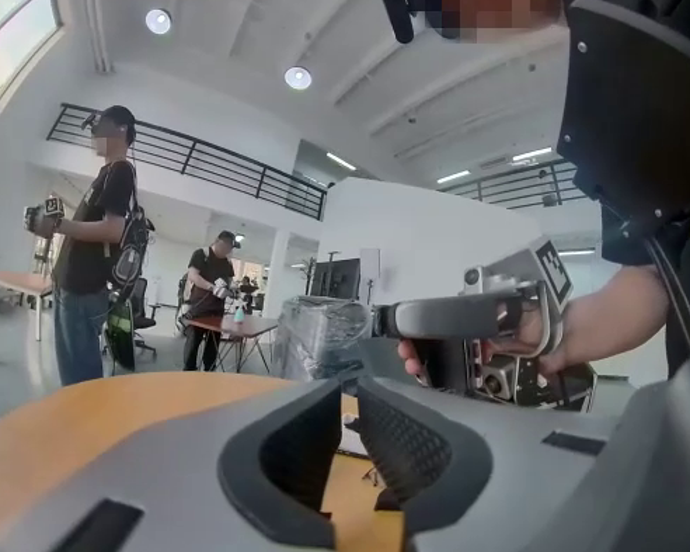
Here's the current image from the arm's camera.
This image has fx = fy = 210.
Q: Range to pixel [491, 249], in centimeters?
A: about 264.7 centimeters
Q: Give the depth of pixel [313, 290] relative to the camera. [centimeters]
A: about 482.9 centimeters
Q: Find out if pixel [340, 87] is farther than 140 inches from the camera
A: yes
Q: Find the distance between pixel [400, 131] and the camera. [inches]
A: about 276.9 inches
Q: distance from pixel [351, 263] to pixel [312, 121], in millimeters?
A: about 5417 millimeters
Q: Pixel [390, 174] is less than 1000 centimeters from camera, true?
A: yes
